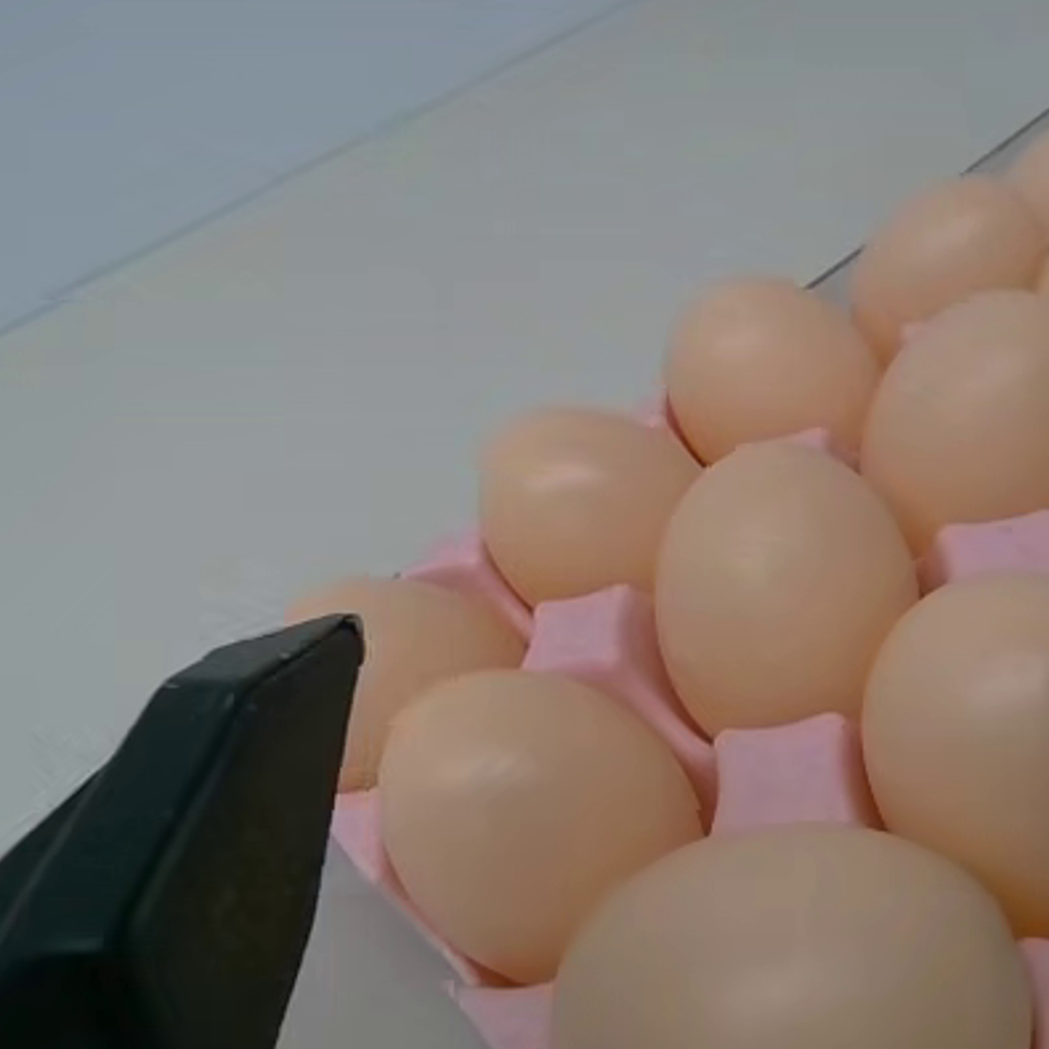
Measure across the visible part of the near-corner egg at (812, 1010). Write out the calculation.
Physical span ≈ 4.7 cm
Edge pixels: (551, 1018), (1035, 1004)
Span in pixels = √((1035 − 551)² + (1018 − 1004)²) = 484 px
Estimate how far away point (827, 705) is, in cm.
13.6
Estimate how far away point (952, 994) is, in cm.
9.4
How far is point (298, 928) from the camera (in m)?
0.081
